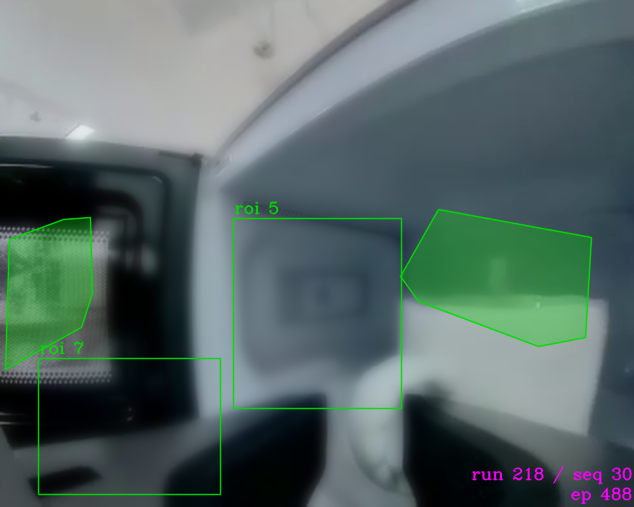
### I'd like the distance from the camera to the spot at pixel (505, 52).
Looks like 56 millimetres.

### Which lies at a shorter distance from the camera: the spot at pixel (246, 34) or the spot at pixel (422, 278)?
The closer one is the spot at pixel (422, 278).

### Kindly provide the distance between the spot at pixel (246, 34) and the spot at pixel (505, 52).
3418 millimetres or so.

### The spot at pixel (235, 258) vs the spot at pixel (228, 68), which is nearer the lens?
Pretty sure it's the spot at pixel (235, 258).

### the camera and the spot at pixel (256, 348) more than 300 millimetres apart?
No.

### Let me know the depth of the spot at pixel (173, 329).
Around 183 millimetres.

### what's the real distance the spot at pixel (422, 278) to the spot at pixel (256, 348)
Best guess: 235 millimetres.

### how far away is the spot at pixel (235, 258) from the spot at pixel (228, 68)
Around 3691 millimetres, point to point.

